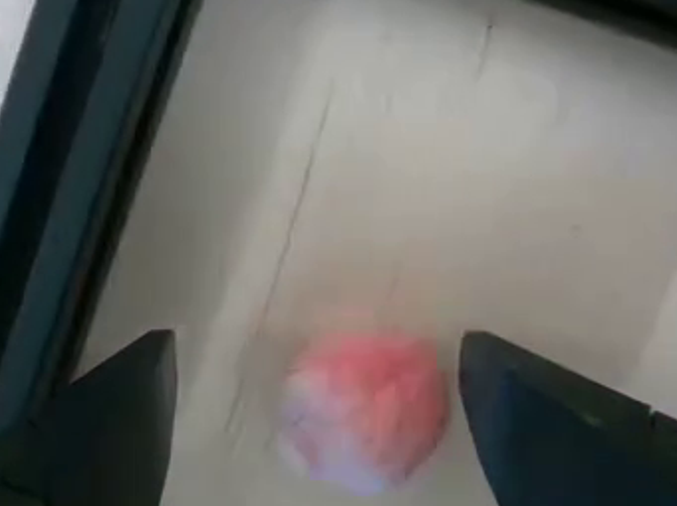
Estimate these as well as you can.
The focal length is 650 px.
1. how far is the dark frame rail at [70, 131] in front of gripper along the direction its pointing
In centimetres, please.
0.5 centimetres along the approach axis.
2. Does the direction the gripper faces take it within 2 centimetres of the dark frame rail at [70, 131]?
no
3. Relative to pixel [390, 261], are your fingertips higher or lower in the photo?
In the photo, the fingertips appear lower than pixel [390, 261].
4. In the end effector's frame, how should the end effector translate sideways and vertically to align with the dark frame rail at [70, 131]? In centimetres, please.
Move the gripper 4.3 centimetres left and 3.7 centimetres up.
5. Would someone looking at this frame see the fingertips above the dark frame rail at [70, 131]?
No.
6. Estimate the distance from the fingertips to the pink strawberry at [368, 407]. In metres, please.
0.012 metres.
